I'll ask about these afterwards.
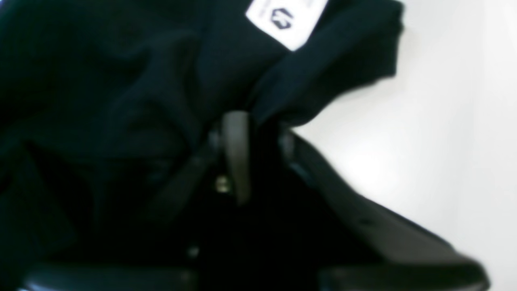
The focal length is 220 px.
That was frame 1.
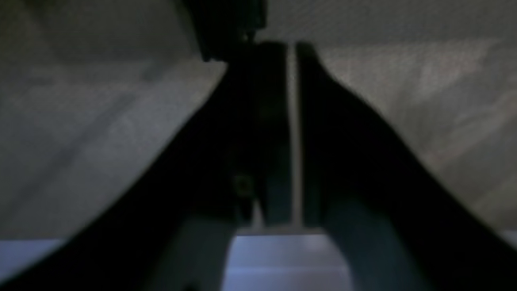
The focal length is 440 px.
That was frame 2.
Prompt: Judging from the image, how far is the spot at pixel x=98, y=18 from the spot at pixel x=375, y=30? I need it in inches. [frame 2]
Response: approximately 16 inches

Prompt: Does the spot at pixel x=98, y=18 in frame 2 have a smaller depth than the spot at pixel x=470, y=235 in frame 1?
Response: nope

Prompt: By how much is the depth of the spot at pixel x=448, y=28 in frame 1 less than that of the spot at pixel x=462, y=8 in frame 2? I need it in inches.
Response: 19 inches

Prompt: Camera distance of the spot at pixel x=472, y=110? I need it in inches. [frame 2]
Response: approximately 29 inches

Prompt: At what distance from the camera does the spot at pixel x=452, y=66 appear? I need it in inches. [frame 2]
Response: approximately 27 inches

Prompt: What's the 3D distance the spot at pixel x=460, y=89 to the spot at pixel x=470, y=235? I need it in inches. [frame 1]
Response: approximately 3 inches

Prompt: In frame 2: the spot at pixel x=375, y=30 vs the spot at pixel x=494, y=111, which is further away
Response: the spot at pixel x=494, y=111

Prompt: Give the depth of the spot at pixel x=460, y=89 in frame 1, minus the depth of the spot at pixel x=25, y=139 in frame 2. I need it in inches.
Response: -29 inches

